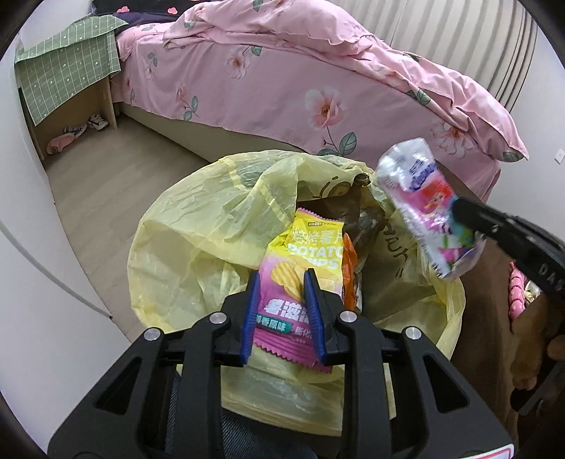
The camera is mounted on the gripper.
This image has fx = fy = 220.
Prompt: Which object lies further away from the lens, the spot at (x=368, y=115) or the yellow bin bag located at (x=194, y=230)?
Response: That's the spot at (x=368, y=115).

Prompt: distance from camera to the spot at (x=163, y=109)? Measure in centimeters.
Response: The depth is 78.7 cm.

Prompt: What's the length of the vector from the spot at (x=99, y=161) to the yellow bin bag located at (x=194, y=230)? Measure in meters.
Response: About 1.207 m, straight-line.

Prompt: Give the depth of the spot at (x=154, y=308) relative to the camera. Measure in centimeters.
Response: Roughly 10.4 cm from the viewpoint.

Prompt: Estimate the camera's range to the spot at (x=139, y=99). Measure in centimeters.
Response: Maybe 83.0 cm.

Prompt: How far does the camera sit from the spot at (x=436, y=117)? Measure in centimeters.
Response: 33.6 cm, roughly.

